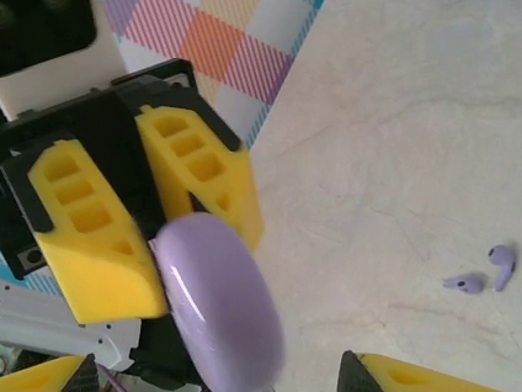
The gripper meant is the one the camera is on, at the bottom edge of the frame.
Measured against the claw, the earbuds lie right.
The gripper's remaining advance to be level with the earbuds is 21.9 cm.
